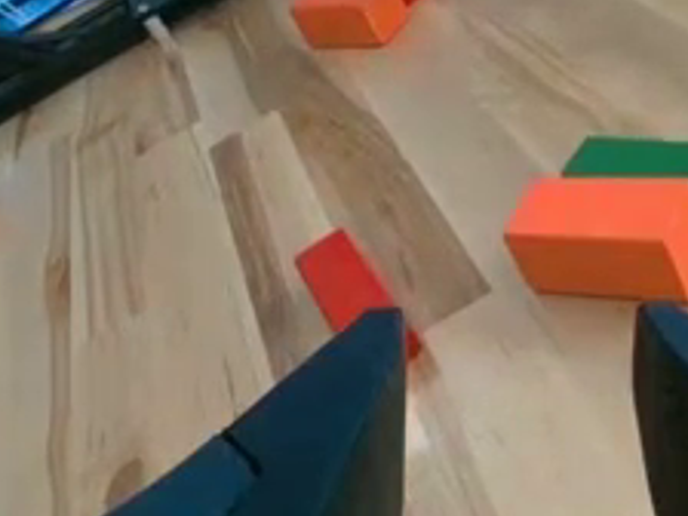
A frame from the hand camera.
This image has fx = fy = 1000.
Question: Determine whether the spot at x=105, y=431 is located at a distance greater than 30 centimetres from the camera.
Answer: Yes

Question: What's the z-distance of the spot at x=281, y=26 from the camera, in cm?
Answer: 64.9

Question: Quick one: depth of the spot at x=314, y=253, in cm?
Answer: 40.9

Question: Please identify which of the spot at x=10, y=81 and the spot at x=373, y=207 is nearest the camera.
Answer: spot at x=373, y=207

Question: The spot at x=397, y=112 — depth, in cm?
Answer: 49.4

Question: How distant is the spot at x=397, y=112 from the spot at x=10, y=81, in cm?
Answer: 38.6

